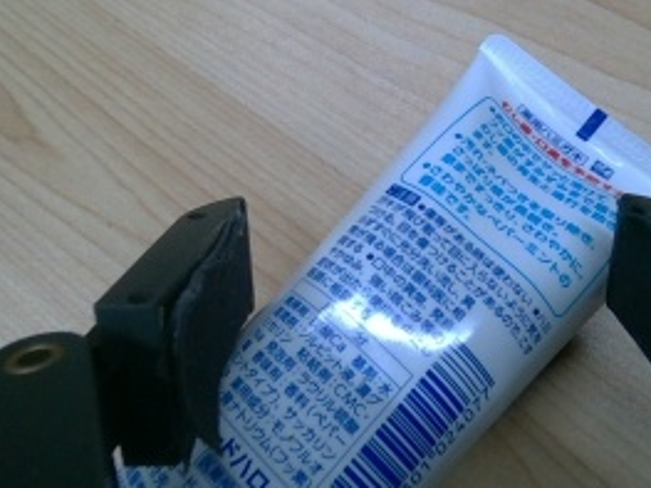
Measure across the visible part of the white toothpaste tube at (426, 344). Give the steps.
Actual size ≈ 4.4 cm
Edge pixels: (315, 250), (504, 410)
Size in the image = √((504 - 315)² + (410 - 250)²) = 248 px
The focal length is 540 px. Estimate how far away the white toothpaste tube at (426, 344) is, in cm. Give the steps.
Distance from the camera = focal length × actual size / size in the image = 540 × 4.4 / 248 = 9.6 cm
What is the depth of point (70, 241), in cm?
12.8
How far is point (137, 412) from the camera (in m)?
0.062
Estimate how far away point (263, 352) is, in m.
0.077
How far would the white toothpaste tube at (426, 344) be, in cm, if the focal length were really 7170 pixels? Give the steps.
Distance from the camera = focal length × actual size / size in the image = 7170 × 4.4 / 248 = 127.2 cm
